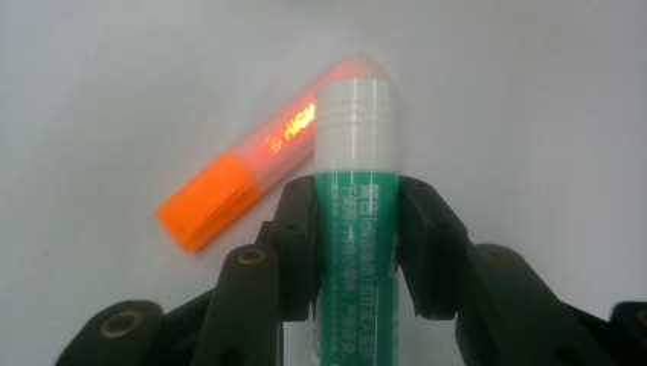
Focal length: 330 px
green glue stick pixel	(356, 229)
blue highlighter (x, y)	Not visible
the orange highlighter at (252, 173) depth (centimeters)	14.2
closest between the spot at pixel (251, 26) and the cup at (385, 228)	Not in frame
